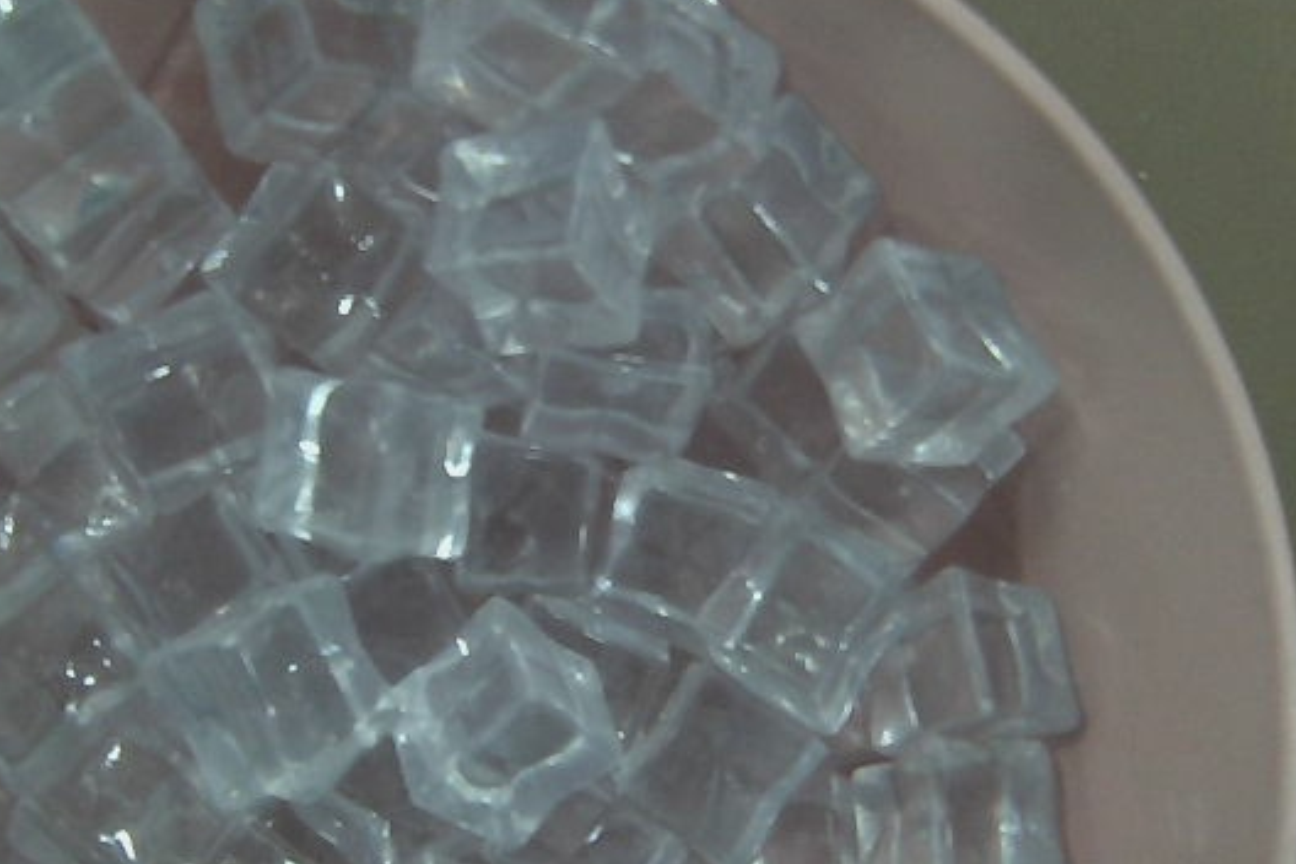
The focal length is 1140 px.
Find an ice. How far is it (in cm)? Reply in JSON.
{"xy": [541, 241], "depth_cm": 15.4}
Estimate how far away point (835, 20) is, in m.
0.150
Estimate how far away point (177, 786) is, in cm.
15.4
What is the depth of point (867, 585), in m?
0.171
